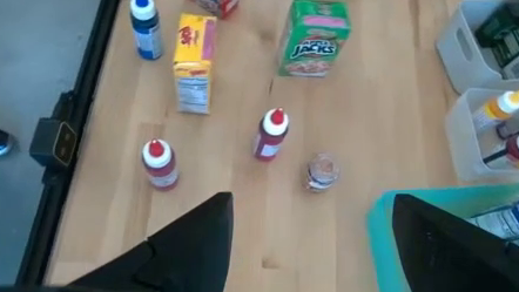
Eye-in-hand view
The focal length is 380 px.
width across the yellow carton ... 4 centimetres
